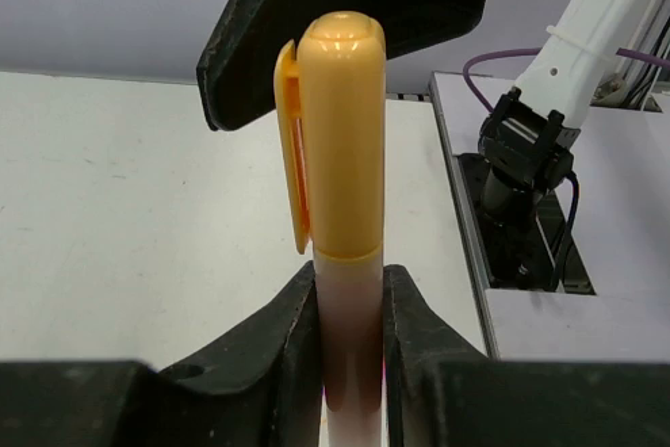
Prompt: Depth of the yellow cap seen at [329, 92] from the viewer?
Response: 8.5 cm.

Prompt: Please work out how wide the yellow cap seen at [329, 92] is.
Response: My estimate is 1.9 cm.

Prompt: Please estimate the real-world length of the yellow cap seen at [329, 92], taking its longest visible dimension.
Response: 4.4 cm, roughly.

